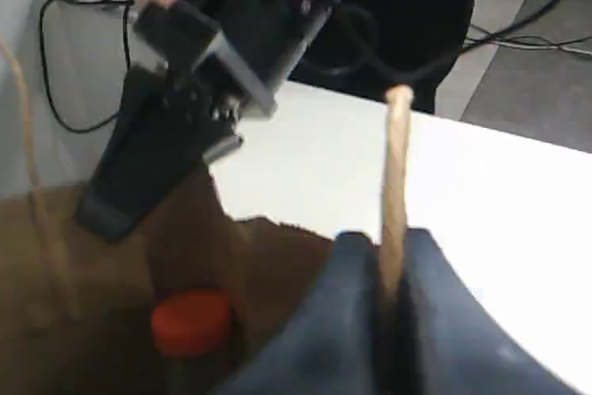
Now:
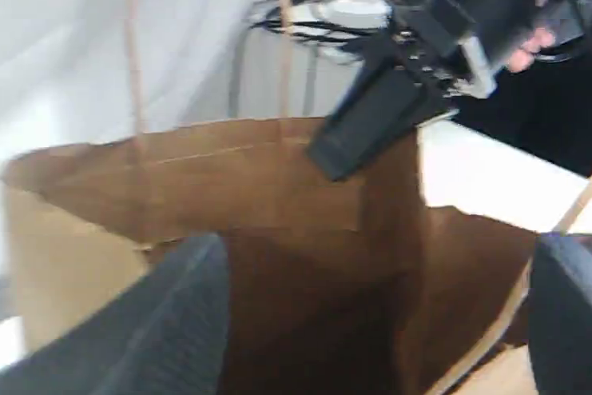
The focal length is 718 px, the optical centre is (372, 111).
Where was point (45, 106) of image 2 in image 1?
out of view
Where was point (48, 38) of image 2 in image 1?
out of view
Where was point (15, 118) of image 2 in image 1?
out of view
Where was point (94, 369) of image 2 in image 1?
on the gripper
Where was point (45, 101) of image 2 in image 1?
out of view
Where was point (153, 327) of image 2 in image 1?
on the gripper
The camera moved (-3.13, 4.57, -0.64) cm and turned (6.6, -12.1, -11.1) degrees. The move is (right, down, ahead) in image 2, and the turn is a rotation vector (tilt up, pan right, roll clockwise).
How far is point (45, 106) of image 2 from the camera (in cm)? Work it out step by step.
In image 1: out of view, so can't triangulate
Depth ≈ 121.5 cm
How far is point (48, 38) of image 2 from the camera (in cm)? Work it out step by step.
In image 1: out of view, so can't triangulate
Depth ≈ 117.4 cm
